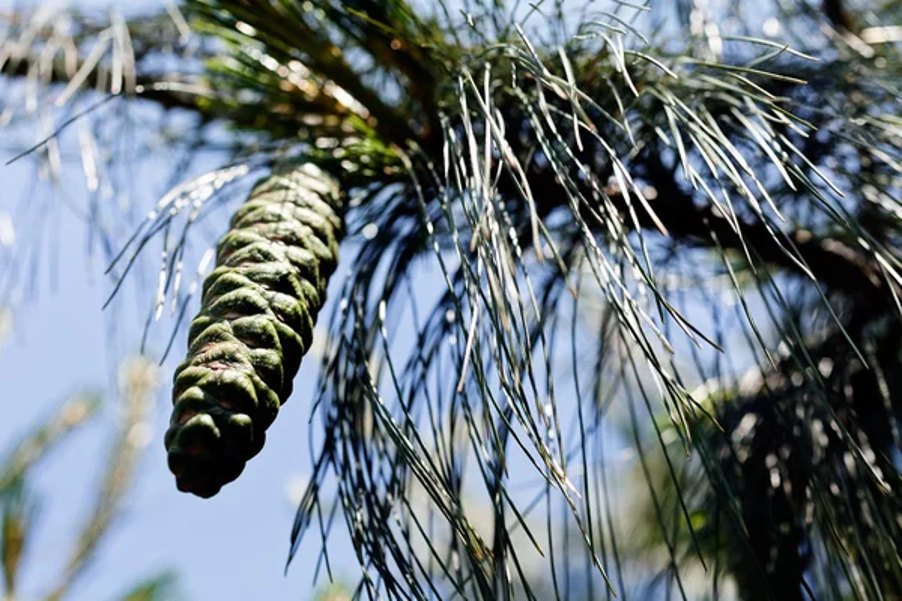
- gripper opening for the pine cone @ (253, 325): 4.6 centimeters
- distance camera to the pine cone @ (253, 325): 64.8 centimeters
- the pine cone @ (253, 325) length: 14.0 centimeters
